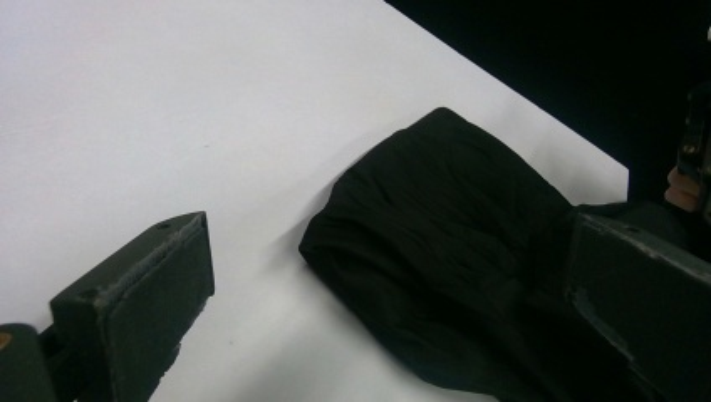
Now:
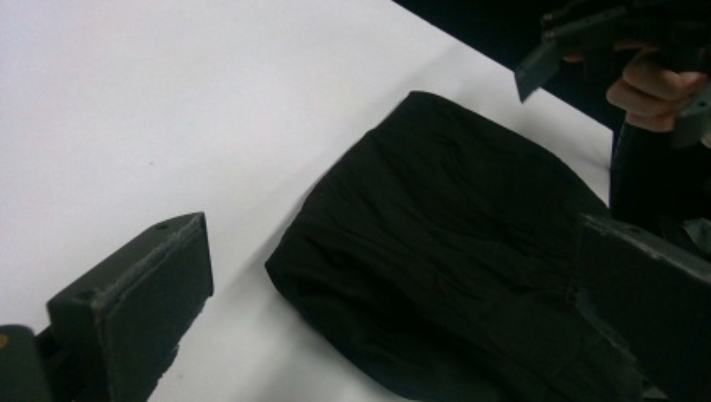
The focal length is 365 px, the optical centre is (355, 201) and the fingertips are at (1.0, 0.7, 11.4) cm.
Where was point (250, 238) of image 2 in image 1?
[285, 217]
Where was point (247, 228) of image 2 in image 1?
[282, 207]
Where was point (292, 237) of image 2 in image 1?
[327, 216]
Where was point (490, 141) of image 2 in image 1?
[494, 154]
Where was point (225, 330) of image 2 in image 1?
[260, 298]
